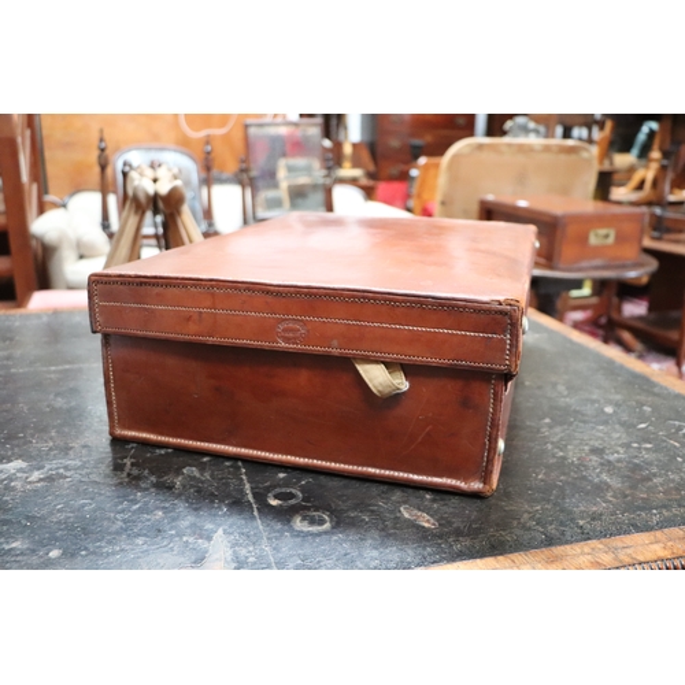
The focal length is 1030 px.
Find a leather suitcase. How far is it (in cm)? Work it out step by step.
Position in the image: (319, 344)
Endpoints: (102, 344), (521, 344)
Size in the image = 521 - 102 = 419 px
Physical size ≈ 40.5 cm
Depth = focal length · physical size / size in the image = 1030 · 40.5 / 419 = 99.6 cm
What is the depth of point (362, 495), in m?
0.985
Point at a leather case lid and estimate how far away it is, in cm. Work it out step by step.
Position in the image: (336, 291)
Endpoints: (89, 291), (529, 282)
Size in the image = √((529 - 89)² + (291 - 282)²) = 440 px
Physical size ≈ 42.5 cm
Depth = focal length · physical size / size in the image = 1030 · 42.5 / 440 = 99.5 cm
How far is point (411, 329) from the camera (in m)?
0.957
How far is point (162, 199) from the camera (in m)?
1.222
